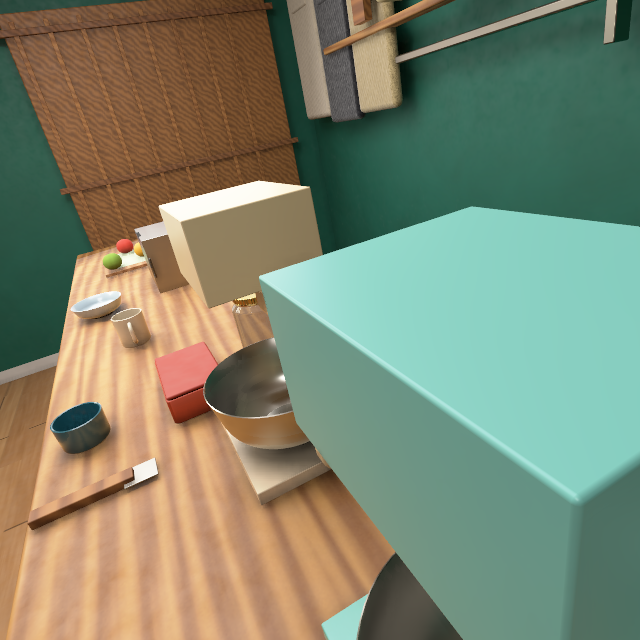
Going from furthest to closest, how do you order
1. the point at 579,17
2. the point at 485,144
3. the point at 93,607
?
1. the point at 485,144
2. the point at 579,17
3. the point at 93,607

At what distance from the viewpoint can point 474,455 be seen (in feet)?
0.407

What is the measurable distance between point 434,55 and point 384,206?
1113 mm

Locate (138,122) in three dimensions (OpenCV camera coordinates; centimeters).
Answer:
(-134.0, -145.8, 321.6)

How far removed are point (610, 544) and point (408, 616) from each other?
38.3 centimetres

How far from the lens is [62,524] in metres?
0.720

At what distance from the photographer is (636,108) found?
5.275ft

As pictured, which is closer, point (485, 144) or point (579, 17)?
point (579, 17)

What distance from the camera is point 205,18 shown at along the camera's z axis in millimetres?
3198

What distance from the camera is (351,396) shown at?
0.199m

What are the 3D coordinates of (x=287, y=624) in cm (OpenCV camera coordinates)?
(-3.8, 35.7, 51.1)

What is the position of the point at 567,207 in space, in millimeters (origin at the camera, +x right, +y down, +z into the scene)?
(1129, -513, 1986)

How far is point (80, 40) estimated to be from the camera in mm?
2924

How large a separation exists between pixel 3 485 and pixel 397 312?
9.271 feet

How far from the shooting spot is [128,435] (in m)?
0.913

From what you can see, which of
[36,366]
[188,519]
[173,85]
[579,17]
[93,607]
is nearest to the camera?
[93,607]

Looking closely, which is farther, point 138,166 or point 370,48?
point 138,166

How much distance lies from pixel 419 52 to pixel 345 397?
2570mm

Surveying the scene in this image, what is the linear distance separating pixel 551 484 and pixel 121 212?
12.190 feet

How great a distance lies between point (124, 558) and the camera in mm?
637

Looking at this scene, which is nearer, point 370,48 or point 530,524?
point 530,524

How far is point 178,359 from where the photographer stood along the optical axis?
3.401 ft

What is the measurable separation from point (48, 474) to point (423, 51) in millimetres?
2439
